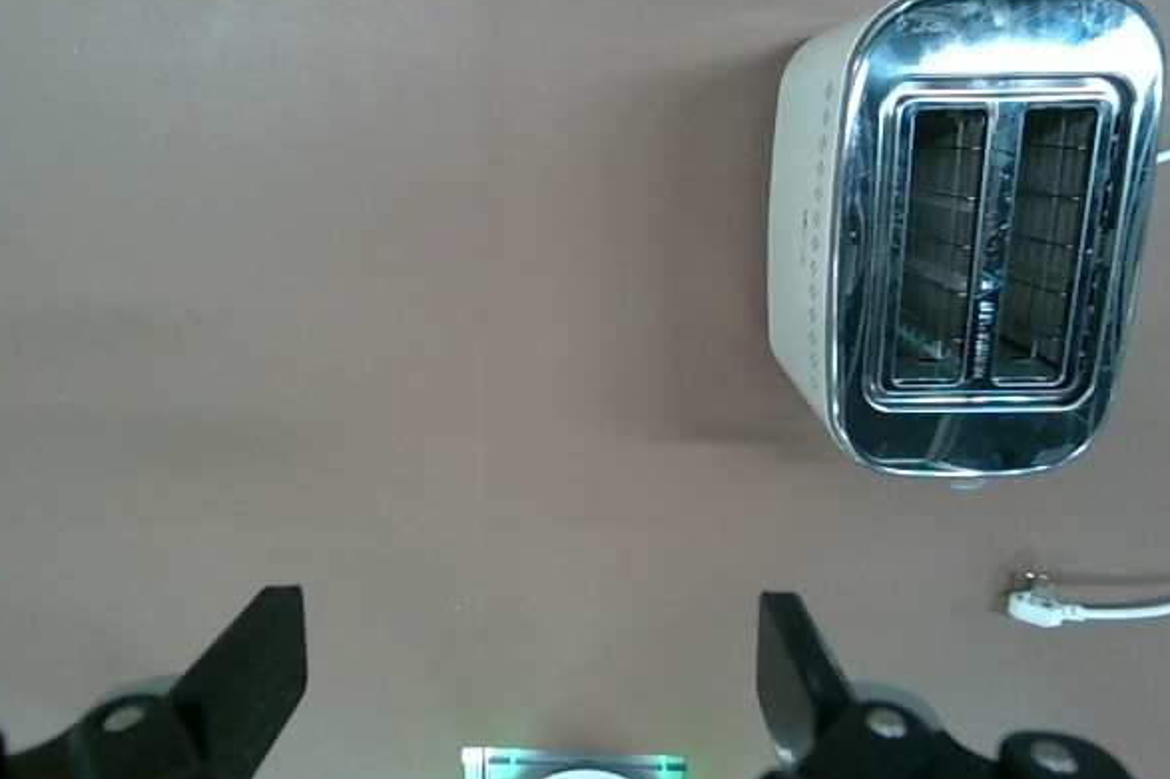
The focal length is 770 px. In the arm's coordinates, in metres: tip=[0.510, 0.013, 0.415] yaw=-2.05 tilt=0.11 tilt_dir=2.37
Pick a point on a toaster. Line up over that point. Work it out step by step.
Toaster: pixel (983, 246)
Going straight down, the gripper lands at: (587, 283)
Error right in the picture ≈ 0.205 m
Error up in the picture ≈ 0.047 m
Picture right, in the arm's axes = (cos(yaw), sin(yaw)) = (cos(-2.05), sin(-2.05)) = (-0.461, -0.887)
Picture up, in the arm's axes = (-sin(yaw), cos(yaw)) = (0.887, -0.461)
Move = error right · picture right + error up · picture up = 0.205 · (-0.461, -0.887) + 0.047 · (0.887, -0.461) = (-0.053, -0.204) m
Target = tip + move = (0.510, 0.013) + (-0.053, -0.204) = (0.457, -0.191) m
Length of the move = √((-0.053)² + (-0.204)²) = 0.211 m
Lined up before the move (within 0.02 m)? 0.211 ≥ 0.02, so no
